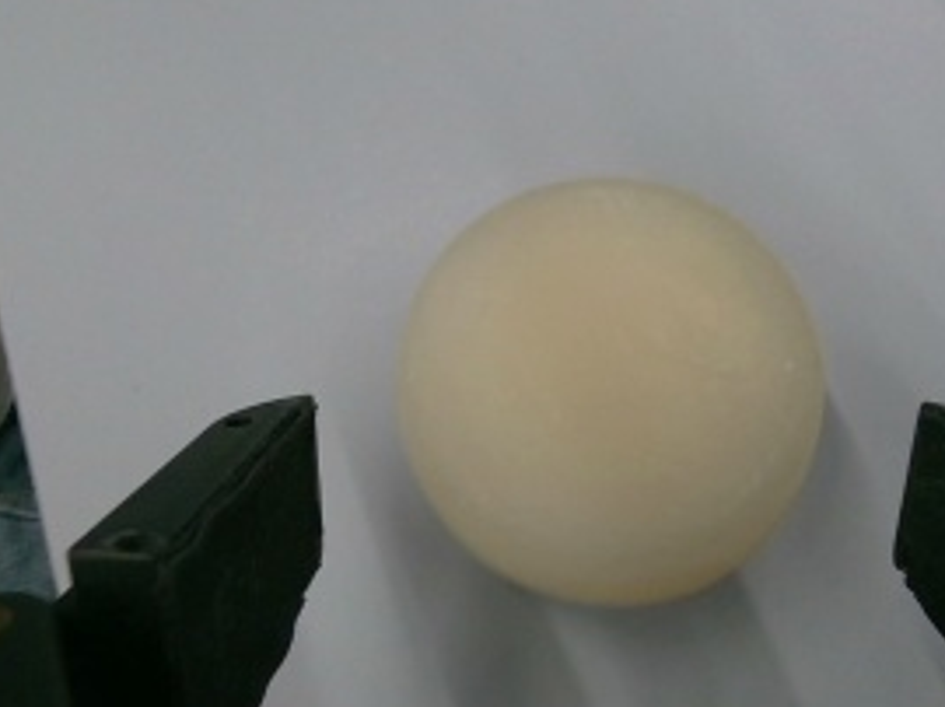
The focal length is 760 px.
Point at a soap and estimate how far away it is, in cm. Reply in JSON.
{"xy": [607, 390], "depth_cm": 11.0}
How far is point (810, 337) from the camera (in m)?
0.117
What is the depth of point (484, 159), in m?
0.164
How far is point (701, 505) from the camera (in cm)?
10.8
